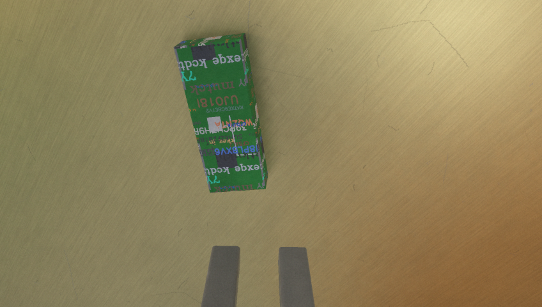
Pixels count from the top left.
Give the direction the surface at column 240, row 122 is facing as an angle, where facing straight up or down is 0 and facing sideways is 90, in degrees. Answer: 0
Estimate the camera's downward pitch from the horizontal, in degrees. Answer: 62
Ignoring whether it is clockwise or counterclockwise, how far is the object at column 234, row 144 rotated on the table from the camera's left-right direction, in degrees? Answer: 82
